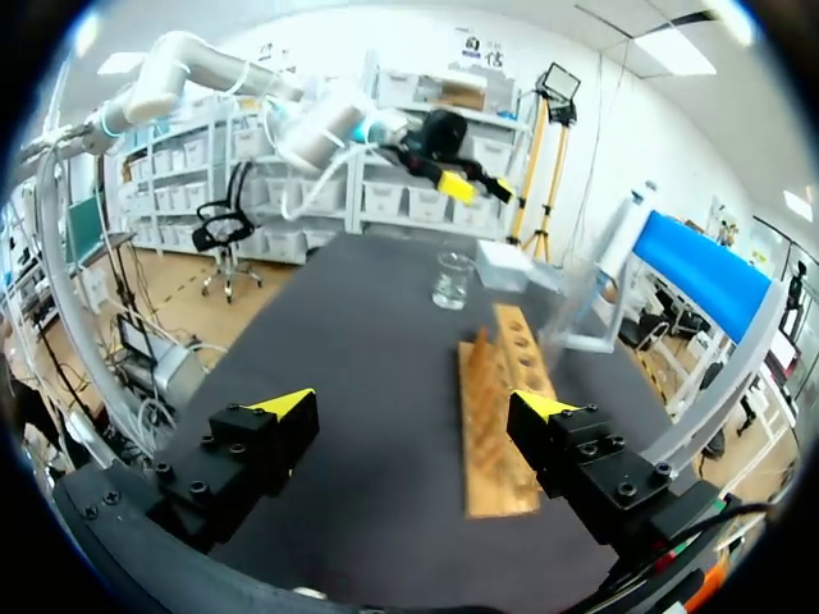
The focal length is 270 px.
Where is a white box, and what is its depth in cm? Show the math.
Pixel: (381, 197)
Edges: (365, 197), (400, 200)
Size in the image = sqrt((400 - 365)**2 + (200 - 197)**2) = 35 px
Real size ~ 24.7 cm
Distance = focal length * real size / size in the image = 270 * 24.7 / 35 = 190.5 cm
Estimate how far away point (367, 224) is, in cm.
213.6
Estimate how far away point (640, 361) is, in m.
1.630
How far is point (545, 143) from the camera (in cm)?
187.8
